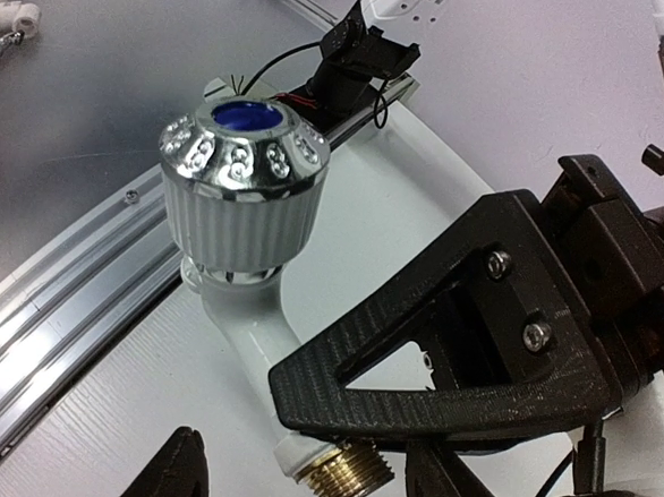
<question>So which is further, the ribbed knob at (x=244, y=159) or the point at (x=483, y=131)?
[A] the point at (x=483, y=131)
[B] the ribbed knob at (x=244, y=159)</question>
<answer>A</answer>
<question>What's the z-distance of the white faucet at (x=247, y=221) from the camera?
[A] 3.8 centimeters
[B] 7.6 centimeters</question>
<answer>B</answer>
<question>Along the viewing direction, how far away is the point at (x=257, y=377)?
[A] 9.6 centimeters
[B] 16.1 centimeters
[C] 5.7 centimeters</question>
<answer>A</answer>
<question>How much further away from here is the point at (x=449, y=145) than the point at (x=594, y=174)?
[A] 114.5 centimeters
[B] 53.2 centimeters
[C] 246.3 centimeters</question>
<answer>B</answer>
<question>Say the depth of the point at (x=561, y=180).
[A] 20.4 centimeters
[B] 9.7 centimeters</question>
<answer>B</answer>
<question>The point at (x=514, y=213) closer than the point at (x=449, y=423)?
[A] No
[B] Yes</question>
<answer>A</answer>
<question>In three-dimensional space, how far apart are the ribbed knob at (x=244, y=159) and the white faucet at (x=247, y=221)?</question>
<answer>1.2 centimeters.</answer>
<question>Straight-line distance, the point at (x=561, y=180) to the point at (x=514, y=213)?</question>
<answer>1.8 centimeters.</answer>
